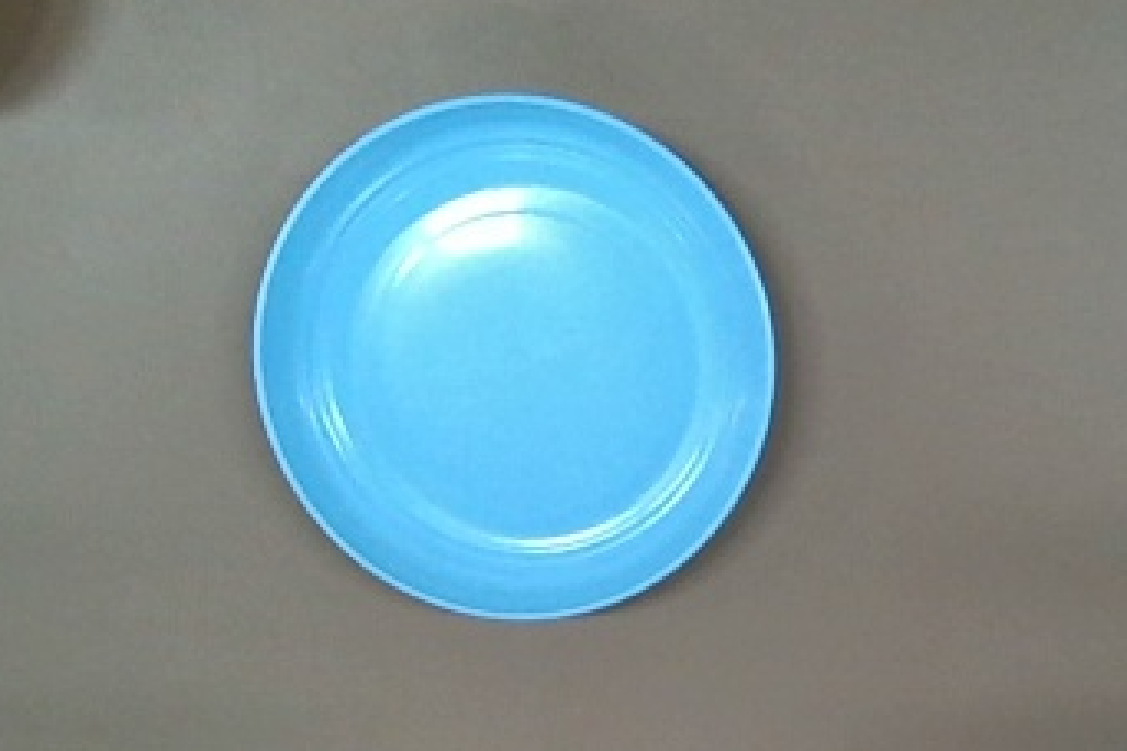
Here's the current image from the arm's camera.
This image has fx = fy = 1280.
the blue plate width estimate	7.8 inches
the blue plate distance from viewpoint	19.7 inches
